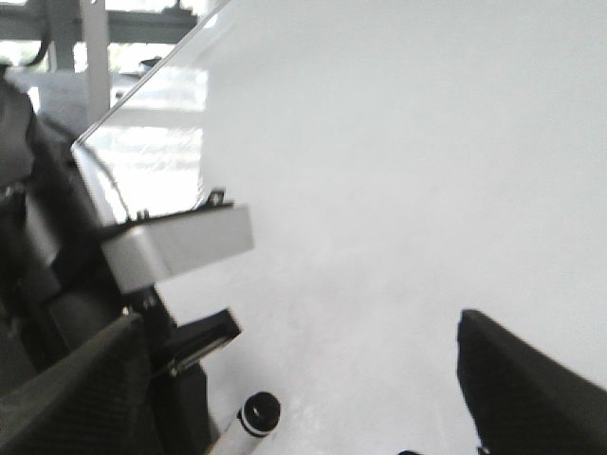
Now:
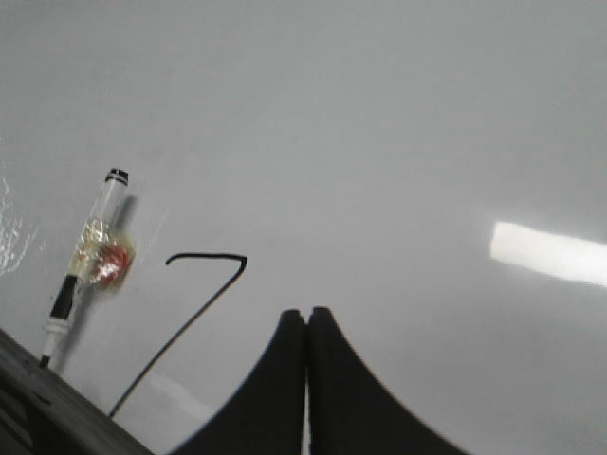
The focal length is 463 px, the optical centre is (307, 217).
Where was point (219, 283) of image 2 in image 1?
out of view
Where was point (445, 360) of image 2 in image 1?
out of view
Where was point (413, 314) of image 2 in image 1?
out of view
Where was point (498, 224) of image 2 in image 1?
out of view
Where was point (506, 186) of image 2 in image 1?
out of view
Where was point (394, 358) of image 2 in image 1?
out of view
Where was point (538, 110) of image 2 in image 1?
out of view
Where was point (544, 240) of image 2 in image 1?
out of view
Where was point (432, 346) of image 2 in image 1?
out of view
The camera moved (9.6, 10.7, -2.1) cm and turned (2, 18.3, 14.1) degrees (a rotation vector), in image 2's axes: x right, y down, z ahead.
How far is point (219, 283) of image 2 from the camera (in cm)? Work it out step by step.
In image 1: out of view, so can't triangulate
Depth by eye ~ 28.4 cm
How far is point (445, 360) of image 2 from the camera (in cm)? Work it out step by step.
In image 1: out of view, so can't triangulate
Depth by eye ~ 22.3 cm
